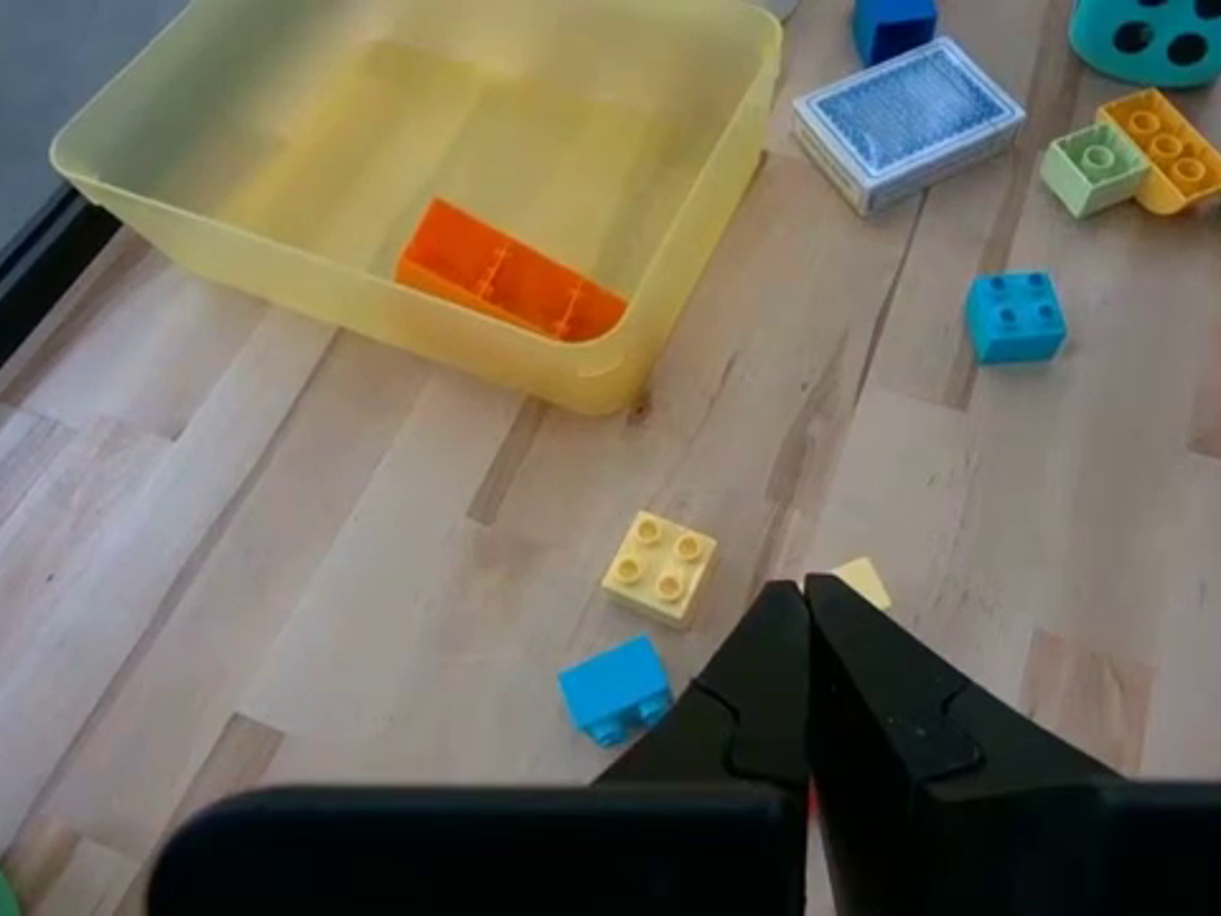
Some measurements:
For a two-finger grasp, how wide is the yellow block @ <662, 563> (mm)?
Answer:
33 millimetres.
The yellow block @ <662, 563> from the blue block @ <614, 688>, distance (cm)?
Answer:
5.0 centimetres.
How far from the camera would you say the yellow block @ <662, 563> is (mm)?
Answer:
295 millimetres.
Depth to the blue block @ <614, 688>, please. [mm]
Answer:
264 millimetres.
